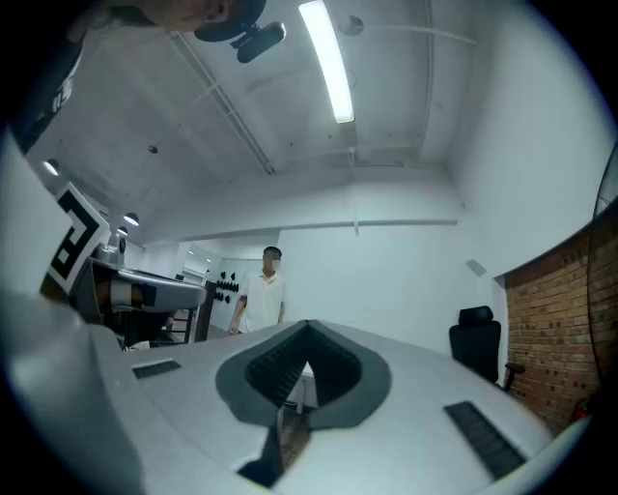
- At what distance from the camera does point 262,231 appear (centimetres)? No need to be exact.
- roughly 215 cm
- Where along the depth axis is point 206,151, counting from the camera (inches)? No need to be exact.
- roughly 90 in
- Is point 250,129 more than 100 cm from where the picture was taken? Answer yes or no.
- yes
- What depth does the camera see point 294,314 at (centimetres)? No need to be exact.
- roughly 148 cm
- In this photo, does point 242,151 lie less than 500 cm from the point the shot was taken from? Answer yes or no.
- yes
